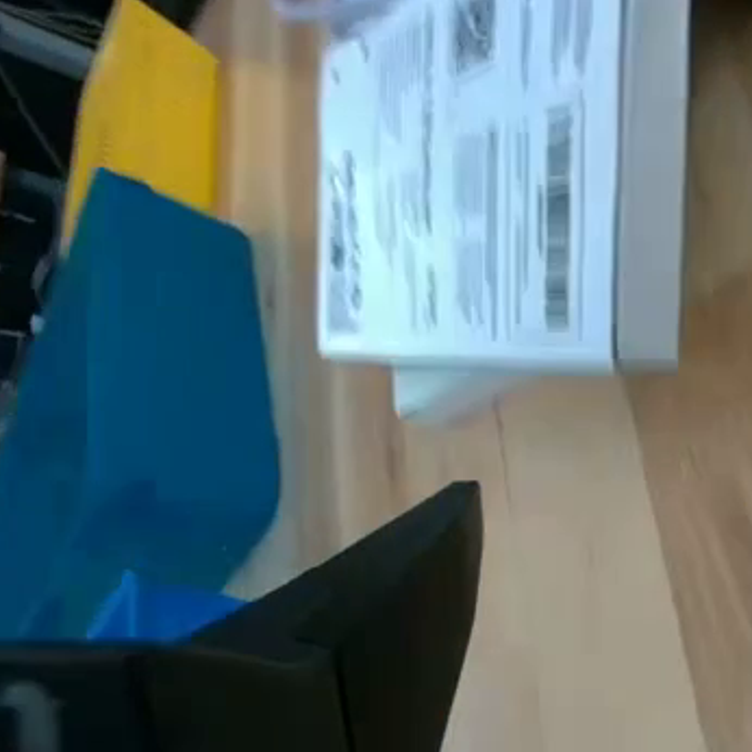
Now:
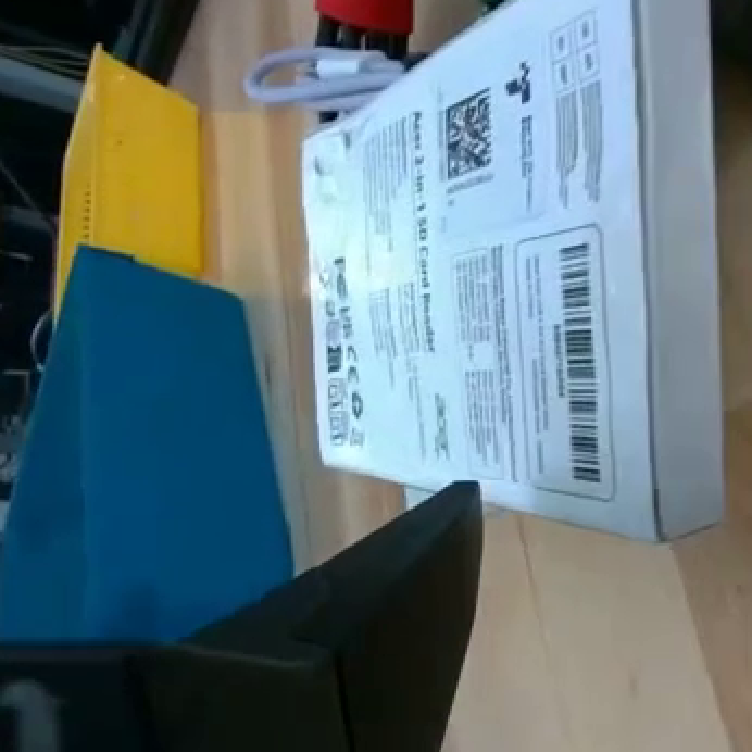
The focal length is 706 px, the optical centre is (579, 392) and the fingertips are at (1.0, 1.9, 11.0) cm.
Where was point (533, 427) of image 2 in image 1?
[514, 285]
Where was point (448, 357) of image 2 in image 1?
[443, 233]
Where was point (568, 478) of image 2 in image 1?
[541, 325]
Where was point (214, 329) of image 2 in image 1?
[219, 259]
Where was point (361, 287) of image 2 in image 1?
[369, 183]
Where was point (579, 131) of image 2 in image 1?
[571, 12]
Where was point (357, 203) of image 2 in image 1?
[371, 105]
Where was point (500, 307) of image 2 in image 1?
[493, 180]
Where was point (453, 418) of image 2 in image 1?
[443, 290]
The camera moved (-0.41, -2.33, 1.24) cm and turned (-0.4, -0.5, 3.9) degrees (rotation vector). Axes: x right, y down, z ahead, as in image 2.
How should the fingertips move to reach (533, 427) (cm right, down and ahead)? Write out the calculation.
Match in image 1: (514, 285)
Lens distortion: small
Without the rotation = (514, 285) rotated by (0.4, 0.5, -3.9) degrees = (513, 285)
Shift in y = 285 - 427 = -142 px
Pixels from centre = 285 - 392 = -107 px
Depth = (focal length * move down - pixels from centre * move ahead) / shift = (706 * (-2.33) - (-107) * 1.24) / (-142) = (-1644.98 - (-132.68)) / (-142) = -1512.3 / (-142) = 10.7 cm
Right of the camera = (x - centre x) * depth / focal length = (533 - 579) * 10.7 / 706 = -0.7 cm
Down from the camera = (y - centre y) * depth / focal length = (427 - 392) * 10.7 / 706 = 0.5 cm
Offset = (right, down, depth) - fingertips = (-0.7, 0.5, 10.7) - (1.0, 1.9, 11.0) = (-1.7, -1.4, -0.3) cm
Would the fingertips close on that exact spot? maybe
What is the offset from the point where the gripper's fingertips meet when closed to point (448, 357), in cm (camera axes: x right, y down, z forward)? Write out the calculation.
Match in image 1: (443, 233)
Lens distortion: small
Without the rotation = (443, 233) rotated by (0.4, 0.5, -3.9) degrees = (439, 238)
Shift in y = 238 - 357 = -119 px
Pixels from centre = 238 - 392 = -154 px
Depth = (focal length * move down - pixels from centre * move ahead) / shift = (706 * (-2.33) - (-154) * 1.24) / (-119) = (-1644.98 - (-190.96)) / (-119) = -1454.02 / (-119) = 12.2 cm
Right of the camera = (x - centre x) * depth / focal length = (448 - 579) * 12.2 / 706 = -2.3 cm
Down from the camera = (y - centre y) * depth / focal length = (357 - 392) * 12.2 / 706 = -0.6 cm
Offset = (right, down, depth) - fingertips = (-2.3, -0.6, 12.2) - (1.0, 1.9, 11.0) = (-3.3, -2.5, 1.2) cm
Would the fingertips close on that exact spot? no
